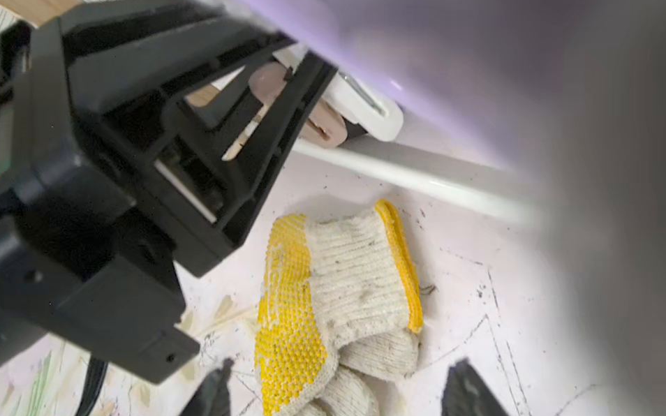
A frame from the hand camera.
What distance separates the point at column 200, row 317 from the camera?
40.6 cm
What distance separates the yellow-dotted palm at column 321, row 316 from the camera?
30.8 cm
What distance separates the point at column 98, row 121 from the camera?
10.6 cm
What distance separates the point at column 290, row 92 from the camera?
14.9 cm
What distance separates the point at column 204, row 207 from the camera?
13.7 cm
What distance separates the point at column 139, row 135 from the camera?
11.5 cm
